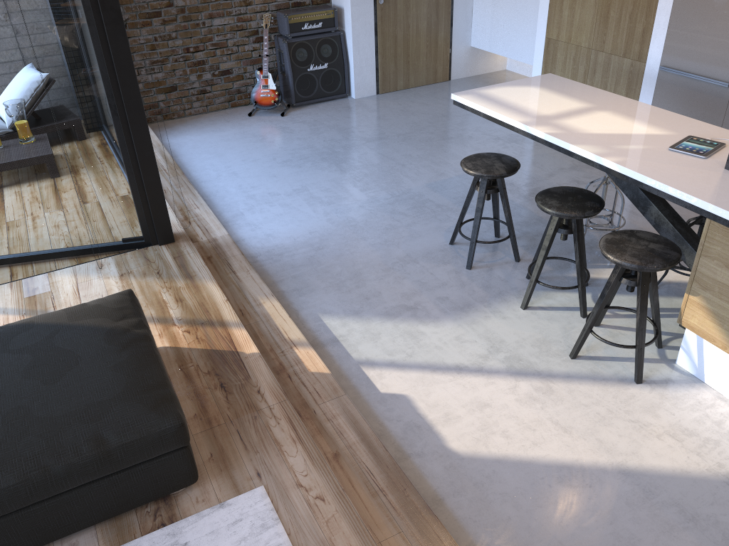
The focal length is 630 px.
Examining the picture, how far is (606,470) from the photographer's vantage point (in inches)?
103

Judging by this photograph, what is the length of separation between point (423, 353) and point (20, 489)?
1927mm

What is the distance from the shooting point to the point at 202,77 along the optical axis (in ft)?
21.7

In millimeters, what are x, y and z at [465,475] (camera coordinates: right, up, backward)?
(419, -802, -2625)

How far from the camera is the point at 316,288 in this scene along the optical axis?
3.86m

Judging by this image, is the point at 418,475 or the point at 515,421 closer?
the point at 418,475

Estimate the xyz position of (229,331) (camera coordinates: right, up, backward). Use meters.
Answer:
(-0.68, -0.25, -3.19)

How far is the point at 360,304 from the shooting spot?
3.69 metres

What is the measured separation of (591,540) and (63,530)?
1.89m

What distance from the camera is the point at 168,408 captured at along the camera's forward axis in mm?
2245

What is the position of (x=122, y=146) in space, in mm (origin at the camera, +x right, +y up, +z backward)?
(-1392, 785, -3624)

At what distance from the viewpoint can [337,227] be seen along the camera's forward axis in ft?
14.8

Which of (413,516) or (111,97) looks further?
(111,97)

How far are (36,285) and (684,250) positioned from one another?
11.7ft

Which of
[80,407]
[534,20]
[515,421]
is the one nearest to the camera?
[80,407]

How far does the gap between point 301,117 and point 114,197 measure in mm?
3151

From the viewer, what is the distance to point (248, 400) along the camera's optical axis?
2.76 m

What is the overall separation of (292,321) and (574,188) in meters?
1.70

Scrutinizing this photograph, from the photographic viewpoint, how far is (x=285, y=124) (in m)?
6.41

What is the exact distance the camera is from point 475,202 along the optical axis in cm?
475

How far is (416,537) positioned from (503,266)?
2098mm

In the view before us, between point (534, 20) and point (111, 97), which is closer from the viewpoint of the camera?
point (111, 97)

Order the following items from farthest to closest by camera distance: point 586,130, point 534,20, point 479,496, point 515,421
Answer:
point 534,20 > point 586,130 > point 515,421 > point 479,496
